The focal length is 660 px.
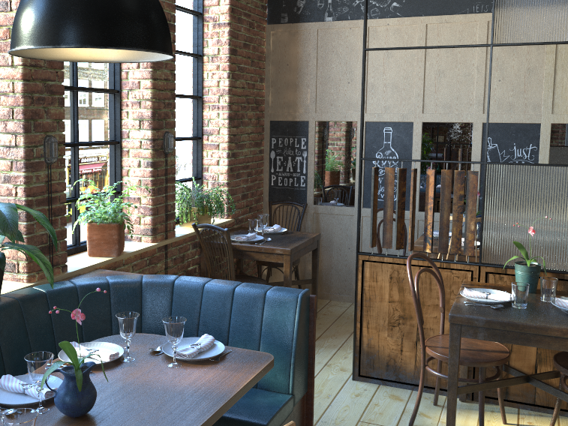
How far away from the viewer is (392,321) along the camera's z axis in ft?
13.7

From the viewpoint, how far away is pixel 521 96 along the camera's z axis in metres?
5.42

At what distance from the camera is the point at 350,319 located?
563cm

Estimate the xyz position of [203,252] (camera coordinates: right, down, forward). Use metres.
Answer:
(-0.59, 0.29, 4.83)

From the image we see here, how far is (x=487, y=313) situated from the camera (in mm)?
3332

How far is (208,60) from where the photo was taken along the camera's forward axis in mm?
5435

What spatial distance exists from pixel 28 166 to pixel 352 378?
2.41 m

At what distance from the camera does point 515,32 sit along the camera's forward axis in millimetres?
3767

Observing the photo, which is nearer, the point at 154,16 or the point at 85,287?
the point at 154,16

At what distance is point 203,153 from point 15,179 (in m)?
2.44

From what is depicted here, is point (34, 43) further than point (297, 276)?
No

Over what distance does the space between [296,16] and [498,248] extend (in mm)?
3056

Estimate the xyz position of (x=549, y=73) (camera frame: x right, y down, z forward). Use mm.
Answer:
(2068, -1099, 5319)

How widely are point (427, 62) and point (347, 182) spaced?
4.03 feet

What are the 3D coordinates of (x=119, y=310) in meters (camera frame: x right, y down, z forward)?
(-0.85, 0.50, 3.37)

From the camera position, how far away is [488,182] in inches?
154

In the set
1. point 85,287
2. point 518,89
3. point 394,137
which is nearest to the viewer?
point 85,287

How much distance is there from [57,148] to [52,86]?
1.09ft

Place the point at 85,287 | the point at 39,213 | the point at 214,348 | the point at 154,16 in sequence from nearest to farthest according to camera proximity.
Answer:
the point at 154,16, the point at 214,348, the point at 39,213, the point at 85,287

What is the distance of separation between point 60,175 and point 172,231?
1315 millimetres

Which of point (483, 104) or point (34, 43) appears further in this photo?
point (483, 104)

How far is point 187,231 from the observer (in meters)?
4.92

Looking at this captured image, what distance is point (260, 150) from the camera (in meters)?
6.14
